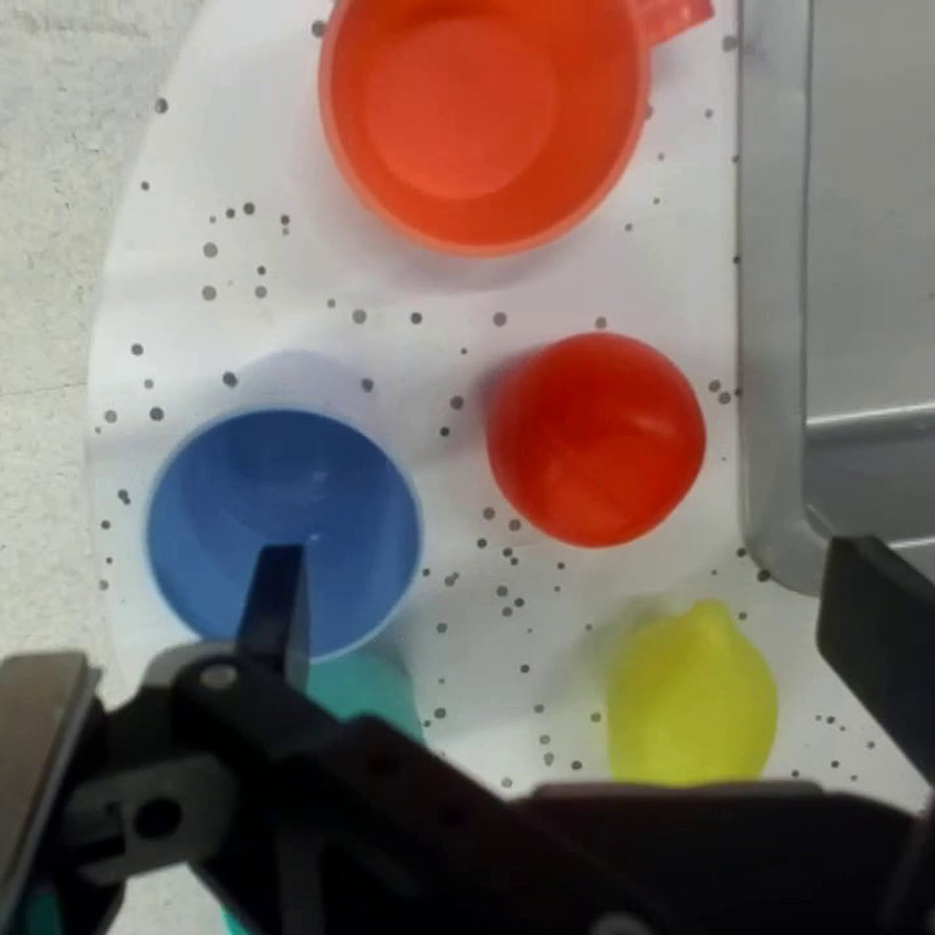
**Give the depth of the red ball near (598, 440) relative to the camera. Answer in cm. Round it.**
19 cm

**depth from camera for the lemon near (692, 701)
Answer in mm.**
211 mm

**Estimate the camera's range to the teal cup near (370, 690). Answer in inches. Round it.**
9 in

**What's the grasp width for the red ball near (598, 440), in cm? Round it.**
4 cm

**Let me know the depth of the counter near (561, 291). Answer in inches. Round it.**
8 in

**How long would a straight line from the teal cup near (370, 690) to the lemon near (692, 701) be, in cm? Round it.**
7 cm

